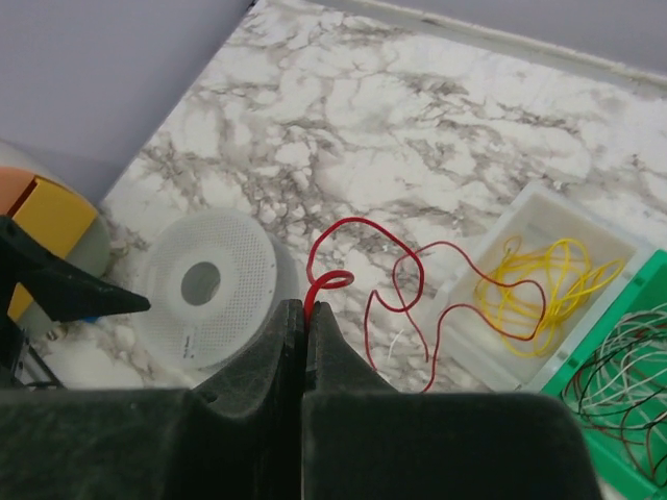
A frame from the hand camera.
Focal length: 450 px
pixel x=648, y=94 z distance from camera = 51.4 cm
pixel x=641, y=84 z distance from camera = 52.1 cm
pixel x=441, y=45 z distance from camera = 63.0 cm
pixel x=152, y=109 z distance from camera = 78.8 cm
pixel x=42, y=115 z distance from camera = 65.7 cm
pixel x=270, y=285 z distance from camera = 50.2 cm
